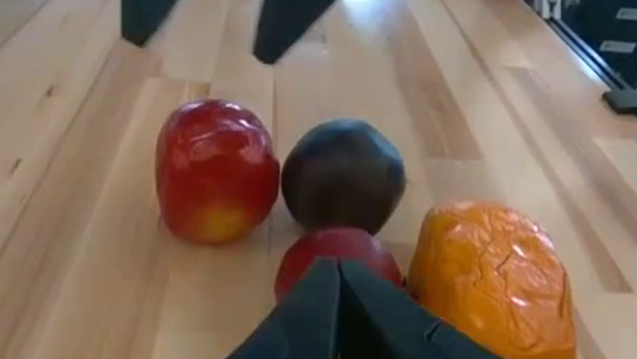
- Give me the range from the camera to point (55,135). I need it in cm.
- 28.6 cm.
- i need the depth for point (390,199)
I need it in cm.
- 22.7 cm.
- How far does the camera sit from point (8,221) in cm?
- 23.1 cm.
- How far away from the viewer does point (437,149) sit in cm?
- 32.1 cm.
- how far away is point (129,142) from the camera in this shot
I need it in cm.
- 28.9 cm.
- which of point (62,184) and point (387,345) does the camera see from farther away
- Point (62,184).
